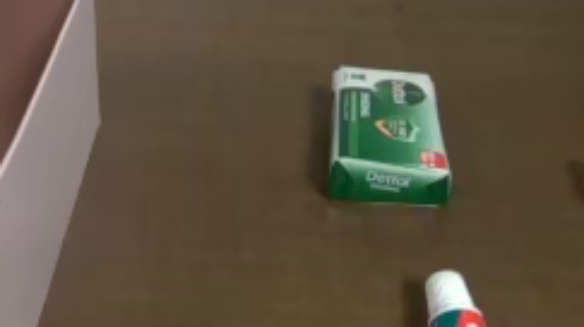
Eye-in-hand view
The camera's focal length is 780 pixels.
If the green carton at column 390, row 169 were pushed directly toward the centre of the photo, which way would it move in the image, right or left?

left

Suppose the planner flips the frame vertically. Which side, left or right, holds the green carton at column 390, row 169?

right

